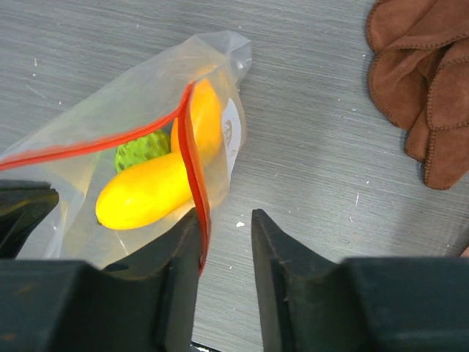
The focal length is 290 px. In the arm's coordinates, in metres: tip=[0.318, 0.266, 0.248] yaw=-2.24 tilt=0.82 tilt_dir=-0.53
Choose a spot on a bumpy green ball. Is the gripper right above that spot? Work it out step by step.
Bumpy green ball: at (154, 146)
Going straight down, the gripper lands at: (256, 182)
Error right in the image ≈ -0.108 m
Error up in the image ≈ 0.045 m
Image right, in the arm's axes = (cos(yaw), sin(yaw)) = (cos(-2.24), sin(-2.24)) = (-0.620, -0.784)
Image up, in the arm's axes = (-sin(yaw), cos(yaw)) = (0.784, -0.620)
Move = error right * image right + error up * image up = -0.108 * (-0.620, -0.784) + 0.045 * (0.784, -0.620) = (0.102, 0.057) m
Target = tip + move = (0.318, 0.266) + (0.102, 0.057) = (0.420, 0.323) m
Distance to move = sqrt(0.102^2 + 0.057^2) = 0.117 m
Lined up (within 0.02 m)? 0.117 >= 0.02, so no
